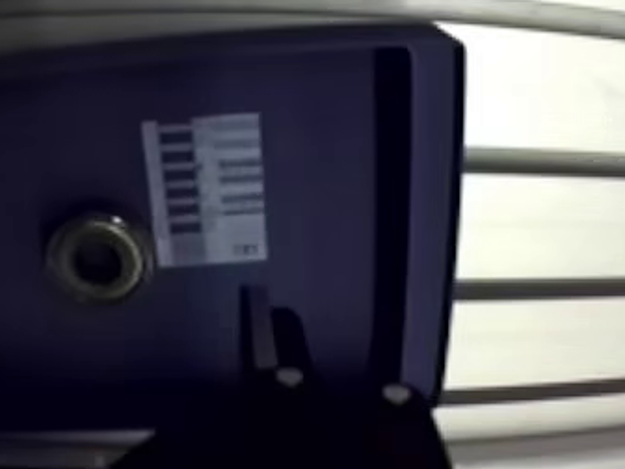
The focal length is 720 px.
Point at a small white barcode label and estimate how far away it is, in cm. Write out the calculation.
Pixel: (203, 151)
Edges: (150, 194), (263, 186)
Apparent size = √((263 - 150)² + (194 - 186)²) = 113 px
Physical size ≈ 3.6 cm
Depth = focal length · physical size / apparent size = 720 · 3.6 / 113 = 22.9 cm
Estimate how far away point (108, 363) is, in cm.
25.3
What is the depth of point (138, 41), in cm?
20.5
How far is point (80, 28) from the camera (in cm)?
21.0
